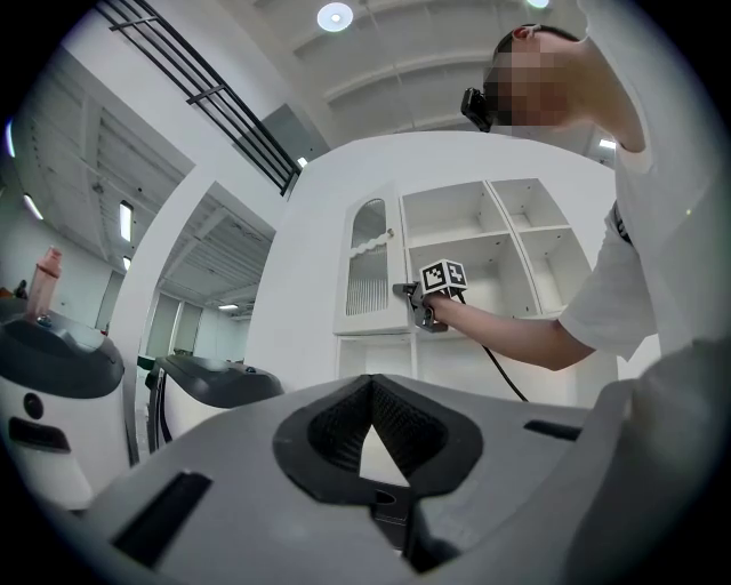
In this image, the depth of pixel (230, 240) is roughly 206 cm.
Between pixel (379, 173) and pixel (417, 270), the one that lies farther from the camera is pixel (379, 173).
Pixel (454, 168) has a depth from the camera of 105 cm.
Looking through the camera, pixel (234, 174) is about 118 cm away.
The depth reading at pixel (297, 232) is 146 cm.
